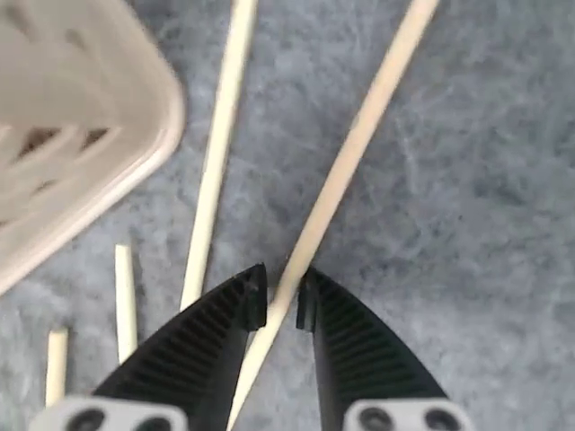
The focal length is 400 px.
Query: From the spot at (280, 283), how far is the spot at (351, 161)?
1: 42 mm 2: 71 mm 3: 119 mm 4: 25 mm
Result: 1: 42 mm
Query: So how far away from us is the spot at (274, 254) in this picture?
1: 122 mm 2: 195 mm
Result: 1: 122 mm
Query: Using depth, how far is the spot at (23, 303) from the spot at (285, 388)?
1: 94 mm 2: 157 mm 3: 261 mm
Result: 1: 94 mm
Query: From the camera's point of view, is the spot at (264, 94) more than 50 mm away?
1: No 2: Yes
Result: 2: Yes
Query: distance from camera to the spot at (23, 303)?
1: 310 mm 2: 140 mm 3: 208 mm 4: 462 mm
Result: 2: 140 mm
Query: Camera-to-spot at (50, 202) range?
1: 117 mm 2: 247 mm
Result: 1: 117 mm
Query: For this image, determine the depth of the spot at (351, 161).
1: 112 mm 2: 78 mm
Result: 1: 112 mm
Query: Let me check the distance from the spot at (274, 254) to the spot at (50, 202).
1: 66 mm 2: 113 mm 3: 194 mm
Result: 1: 66 mm
